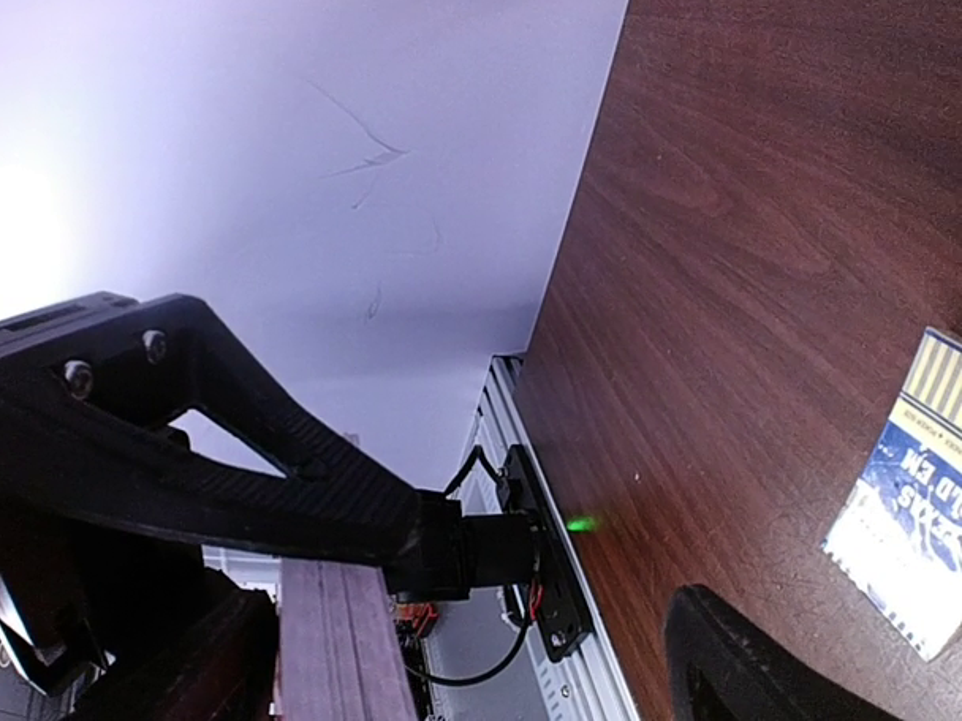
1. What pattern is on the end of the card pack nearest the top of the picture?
It has stripes in yellowish and grey tones.
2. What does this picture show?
It shows a close view past black gripper parts of a brown wood-grain surface with a playing card pack on it, beside a pale wall and a metal frame.
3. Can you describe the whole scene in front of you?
I see a dark reddish-brown wood-grain surface with a blue, white and striped card pack at the right edge. On the left are black gripper parts in front of a pale, creased wall or sheet. Near the bottom there is a silver metal frame with a black fixture and cables, and a small green glow shows on the wood surface.
4. Which way must you shift to be aligned with the rail near (x=597, y=694): left or right?
Right.
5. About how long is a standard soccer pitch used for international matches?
It is about 100 to 110 metres long.
6. How far is the rail near (x=597, y=694) displaced vertically from the end effector's aim, in the end effector frame? No need to be exact.
Down 28 cm.
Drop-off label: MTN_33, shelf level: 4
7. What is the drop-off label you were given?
MTN_33
